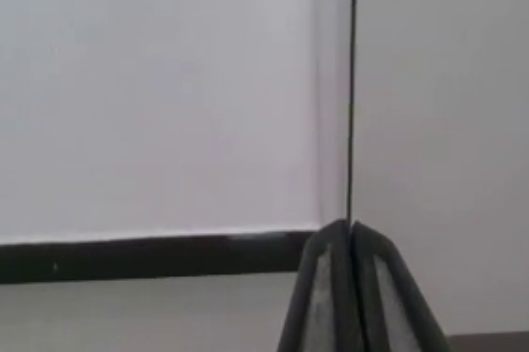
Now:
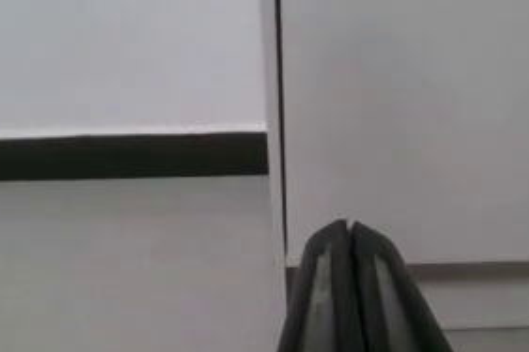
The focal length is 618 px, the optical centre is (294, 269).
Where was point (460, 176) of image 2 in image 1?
[502, 249]
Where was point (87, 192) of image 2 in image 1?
[151, 289]
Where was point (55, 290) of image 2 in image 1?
out of view
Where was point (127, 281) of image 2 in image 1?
out of view
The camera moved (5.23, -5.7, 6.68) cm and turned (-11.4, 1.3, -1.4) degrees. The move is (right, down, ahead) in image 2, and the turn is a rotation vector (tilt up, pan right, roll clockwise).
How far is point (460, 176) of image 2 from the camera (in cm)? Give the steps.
Same point in image 1: (502, 249)
Lens distortion: small
Corrected for the turn = (502, 249) rotated by (11.4, -1.3, 1.4) degrees = (494, 129)
Disparity in y = 129 - 176 = -47 px
Pixels from centre = 129 - 269 = -140 px
Depth = (focal length × move down - pixels from centre × move ahead) / disparity = (618 × (-5.7) - (-140) × 6.68) / (-47) = (-3522.6 - (-935.2)) / (-47) = -2587.4 / (-47) = 55.1 cm
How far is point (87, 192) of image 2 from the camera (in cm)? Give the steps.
Same point in image 1: (151, 289)
Lens distortion: small
Corrected for the turn = (151, 289) rotated by (11.4, -1.3, 1.4) degrees = (135, 161)
Disparity in x = 135 - 87 = 48 px
Pixels from centre = 135 - 294 = -159 px
Depth = (focal length × move right - pixels from centre × move ahead) / disparity = (618 × 5.23 - (-159) × 6.68) / 48 = (3232.14 - (-1062.12)) / 48 = 4294.26 / 48 = 89.5 cm
